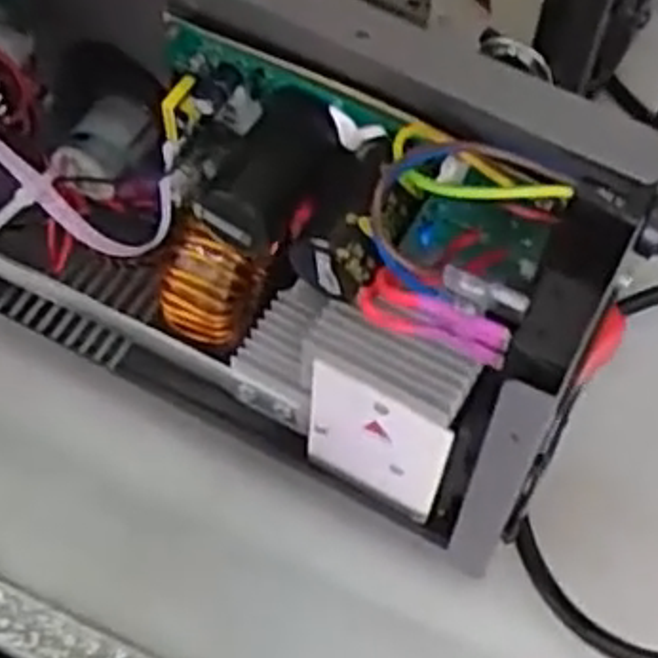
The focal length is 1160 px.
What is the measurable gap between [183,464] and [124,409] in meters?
0.032

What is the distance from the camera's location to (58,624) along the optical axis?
1.419 ft

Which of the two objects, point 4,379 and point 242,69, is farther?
point 4,379

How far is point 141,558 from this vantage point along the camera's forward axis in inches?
17.92

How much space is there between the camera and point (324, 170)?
39.7 cm

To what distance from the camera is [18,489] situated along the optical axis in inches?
18.39

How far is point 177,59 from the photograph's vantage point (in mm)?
404

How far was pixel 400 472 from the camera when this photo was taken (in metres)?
0.419

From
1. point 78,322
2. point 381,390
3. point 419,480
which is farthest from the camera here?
point 78,322

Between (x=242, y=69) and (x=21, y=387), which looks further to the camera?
(x=21, y=387)

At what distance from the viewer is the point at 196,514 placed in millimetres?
456

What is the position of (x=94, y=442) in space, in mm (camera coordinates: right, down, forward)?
(-93, 44, 466)

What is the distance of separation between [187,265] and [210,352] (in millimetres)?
34

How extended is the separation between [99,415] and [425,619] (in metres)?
0.149

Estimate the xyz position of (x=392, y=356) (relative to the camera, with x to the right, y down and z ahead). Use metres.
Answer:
(0.020, 0.009, 0.373)

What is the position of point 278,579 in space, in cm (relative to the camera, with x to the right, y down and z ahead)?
(-1.9, 9.4, 44.4)

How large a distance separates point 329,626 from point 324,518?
39mm

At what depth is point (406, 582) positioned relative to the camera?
1.426ft

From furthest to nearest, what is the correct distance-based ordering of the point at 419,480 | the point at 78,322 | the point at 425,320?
the point at 78,322 > the point at 419,480 > the point at 425,320

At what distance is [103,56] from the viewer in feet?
1.521

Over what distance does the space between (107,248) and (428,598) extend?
17.4cm

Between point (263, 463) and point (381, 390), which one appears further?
point (263, 463)
